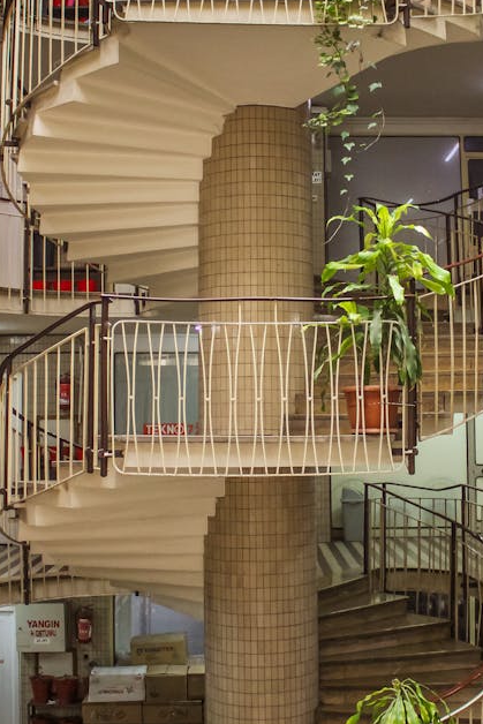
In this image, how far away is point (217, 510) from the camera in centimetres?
620

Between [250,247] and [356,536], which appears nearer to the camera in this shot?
[250,247]

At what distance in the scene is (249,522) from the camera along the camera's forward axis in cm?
612

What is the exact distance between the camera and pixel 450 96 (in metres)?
9.43

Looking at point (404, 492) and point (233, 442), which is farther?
point (404, 492)

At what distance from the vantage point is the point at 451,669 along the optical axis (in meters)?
6.77

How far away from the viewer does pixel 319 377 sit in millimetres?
5921

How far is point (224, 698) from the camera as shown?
243 inches

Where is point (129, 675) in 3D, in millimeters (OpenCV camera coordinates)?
(-1048, 2936, 8469)

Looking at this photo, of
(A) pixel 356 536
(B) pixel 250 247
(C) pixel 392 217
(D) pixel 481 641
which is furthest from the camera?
(A) pixel 356 536

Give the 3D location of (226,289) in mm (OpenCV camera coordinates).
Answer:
(-102, -499, 6102)

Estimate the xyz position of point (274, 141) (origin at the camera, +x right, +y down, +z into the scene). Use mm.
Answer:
(232, -1530, 6092)

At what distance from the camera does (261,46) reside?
516 cm

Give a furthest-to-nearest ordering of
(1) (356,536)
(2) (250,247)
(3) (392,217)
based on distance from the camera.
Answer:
(1) (356,536)
(2) (250,247)
(3) (392,217)

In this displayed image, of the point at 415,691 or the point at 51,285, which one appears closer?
the point at 415,691

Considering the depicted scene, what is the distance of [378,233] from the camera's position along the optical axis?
16.7 feet

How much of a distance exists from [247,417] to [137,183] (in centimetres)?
173

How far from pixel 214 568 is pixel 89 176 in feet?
9.20

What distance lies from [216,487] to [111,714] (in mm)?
3535

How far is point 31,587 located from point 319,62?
498cm

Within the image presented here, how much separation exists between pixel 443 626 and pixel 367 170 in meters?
5.21

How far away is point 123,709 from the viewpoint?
8.11 metres

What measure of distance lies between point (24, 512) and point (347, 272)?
5.43 m
